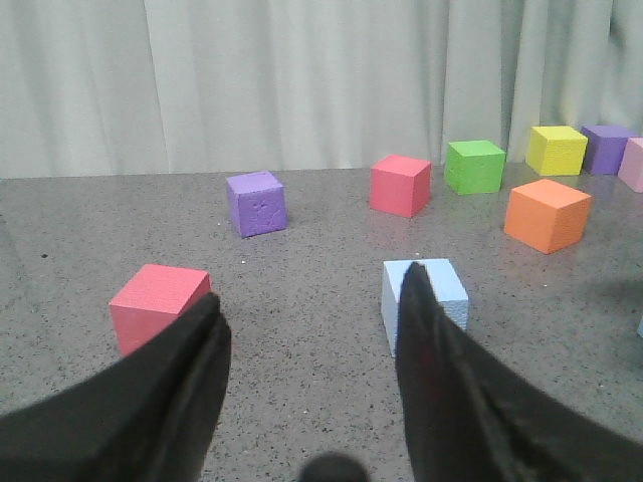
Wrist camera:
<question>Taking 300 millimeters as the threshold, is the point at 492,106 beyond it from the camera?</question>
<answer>Yes</answer>
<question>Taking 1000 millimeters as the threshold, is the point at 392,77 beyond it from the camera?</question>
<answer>No</answer>
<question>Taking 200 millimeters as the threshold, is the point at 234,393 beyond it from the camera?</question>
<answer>Yes</answer>
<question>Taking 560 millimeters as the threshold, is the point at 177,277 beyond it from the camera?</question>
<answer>No</answer>
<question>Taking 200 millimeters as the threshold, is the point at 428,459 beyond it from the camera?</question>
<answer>No</answer>
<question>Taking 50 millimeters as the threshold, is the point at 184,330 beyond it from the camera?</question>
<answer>Yes</answer>
